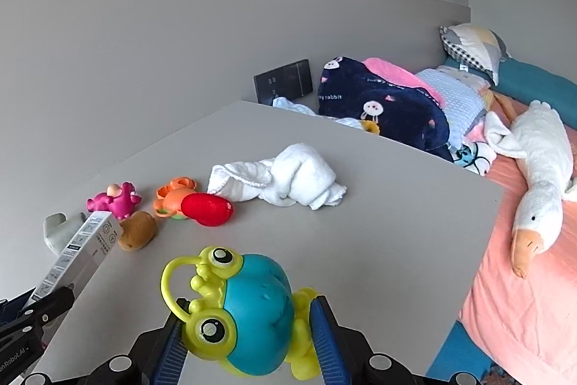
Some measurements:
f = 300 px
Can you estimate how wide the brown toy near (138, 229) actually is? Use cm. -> 4.6 centimetres
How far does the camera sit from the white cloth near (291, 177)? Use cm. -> 26.9 centimetres
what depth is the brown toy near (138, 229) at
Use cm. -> 28.5 centimetres
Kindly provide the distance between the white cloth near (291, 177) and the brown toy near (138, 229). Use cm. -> 15.6 centimetres
